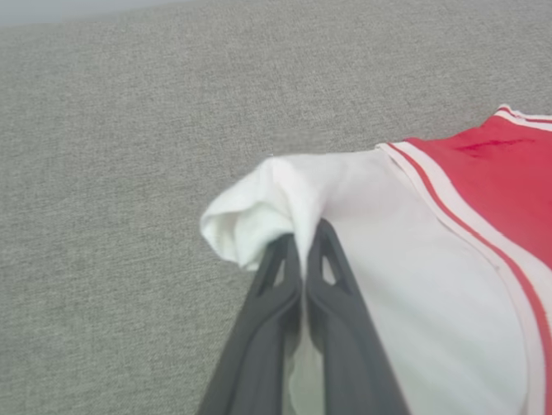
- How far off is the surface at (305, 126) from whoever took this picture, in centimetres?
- Approximately 23cm.
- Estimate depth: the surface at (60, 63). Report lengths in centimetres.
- Approximately 28cm.
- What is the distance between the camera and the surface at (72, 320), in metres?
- Approximately 0.18m.
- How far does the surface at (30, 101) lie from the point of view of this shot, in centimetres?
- Approximately 26cm.
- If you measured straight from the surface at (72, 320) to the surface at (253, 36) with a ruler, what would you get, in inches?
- Approximately 8in.
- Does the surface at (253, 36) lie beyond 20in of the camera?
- No.
